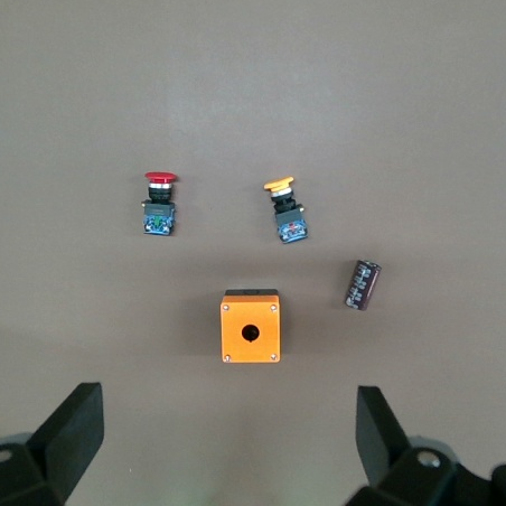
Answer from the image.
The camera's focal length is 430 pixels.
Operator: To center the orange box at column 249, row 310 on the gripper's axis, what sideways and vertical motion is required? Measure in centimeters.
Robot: 0.2 to the left, then 7.0 down
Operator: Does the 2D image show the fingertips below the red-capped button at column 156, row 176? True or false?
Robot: true
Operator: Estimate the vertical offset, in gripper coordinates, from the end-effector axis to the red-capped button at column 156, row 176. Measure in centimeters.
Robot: 9.4 up
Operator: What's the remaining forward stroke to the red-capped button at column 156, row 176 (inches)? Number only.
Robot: 15.5
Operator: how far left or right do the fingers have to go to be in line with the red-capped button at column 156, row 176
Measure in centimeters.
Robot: 11.9 to the left
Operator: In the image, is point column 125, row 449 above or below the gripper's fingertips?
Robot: below
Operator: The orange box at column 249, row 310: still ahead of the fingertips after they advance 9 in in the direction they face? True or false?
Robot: true
